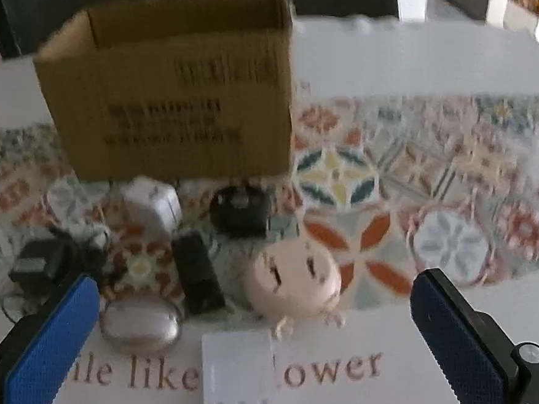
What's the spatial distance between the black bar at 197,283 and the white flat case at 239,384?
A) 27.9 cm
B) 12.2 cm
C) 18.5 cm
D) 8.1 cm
D
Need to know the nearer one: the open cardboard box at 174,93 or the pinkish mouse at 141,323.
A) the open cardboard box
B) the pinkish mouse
B
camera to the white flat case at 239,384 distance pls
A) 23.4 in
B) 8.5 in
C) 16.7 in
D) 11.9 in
B
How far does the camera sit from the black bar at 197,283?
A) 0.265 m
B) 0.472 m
A
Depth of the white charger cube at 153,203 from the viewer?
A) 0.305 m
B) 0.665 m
A
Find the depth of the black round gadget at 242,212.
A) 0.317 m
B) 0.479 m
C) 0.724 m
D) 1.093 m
A
